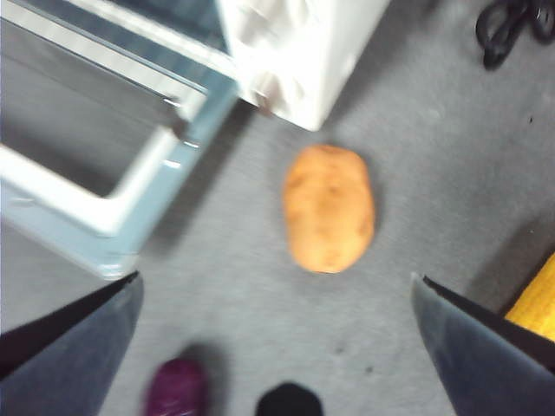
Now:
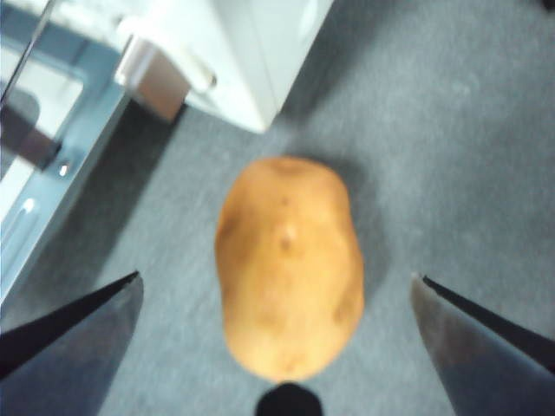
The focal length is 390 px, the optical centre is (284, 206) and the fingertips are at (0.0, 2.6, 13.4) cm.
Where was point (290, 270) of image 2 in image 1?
[335, 203]
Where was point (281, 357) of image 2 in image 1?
[327, 253]
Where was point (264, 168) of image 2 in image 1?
[318, 150]
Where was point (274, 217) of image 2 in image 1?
[327, 175]
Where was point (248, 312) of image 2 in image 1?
[309, 228]
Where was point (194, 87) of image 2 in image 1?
[285, 100]
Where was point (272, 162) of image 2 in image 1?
[320, 147]
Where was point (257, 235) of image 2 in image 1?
[317, 184]
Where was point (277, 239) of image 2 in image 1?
[328, 187]
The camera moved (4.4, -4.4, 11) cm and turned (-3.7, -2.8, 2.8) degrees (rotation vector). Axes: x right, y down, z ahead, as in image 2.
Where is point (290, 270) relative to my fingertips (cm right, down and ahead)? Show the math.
Match in image 1: (335, 203)
Lens distortion: small
With the camera's turn undone = (335, 203) rotated by (3.7, 2.8, -2.8) degrees = (354, 175)
Parallax in y = 175 - 270 = -95 px
Pixels from centre = 175 - 206 = -31 px
Depth = (focal length * move down - pixels from centre * move ahead) / parallax = (390 * (-4.4) - (-31) * 11) / (-95) = (-1716 - (-341)) / (-95) = -1375 / (-95) = 14.5 cm
Right of the camera = (x - centre x) * depth / focal length = (290 - 284) * 14.5 / 390 = 0.2 cm
Down from the camera = (y - centre y) * depth / focal length = (270 - 206) * 14.5 / 390 = 2.4 cm
From the fingertips = (right, down, depth) - fingertips = (0.2, 2.4, 14.5) - (0.0, 2.6, 13.4) = (0.2, -0.2, 1.1) cm
If I closed now, would that point be between the fingertips? maybe
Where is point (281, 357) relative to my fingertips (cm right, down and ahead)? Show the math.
Match in image 1: (327, 253)
Lens distortion: small
With the camera's turn undone = (327, 253) rotated by (3.7, 2.8, -2.8) degrees = (348, 225)
Parallax in y = 225 - 357 = -132 px
Pixels from centre = 225 - 206 = 19 px
Depth = (focal length * move down - pixels from centre * move ahead) / parallax = (390 * (-4.4) - 19 * 11) / (-132) = (-1716 - 209) / (-132) = -1925 / (-132) = 14.6 cm
Right of the camera = (x - centre x) * depth / focal length = (281 - 284) * 14.6 / 390 = -0.1 cm
Down from the camera = (y - centre y) * depth / focal length = (357 - 206) * 14.6 / 390 = 5.7 cm
From the fingertips = (right, down, depth) - fingertips = (-0.1, 5.7, 14.6) - (0.0, 2.6, 13.4) = (-0.1, 3.1, 1.2) cm
If I closed now, would that point be between the fingertips? no
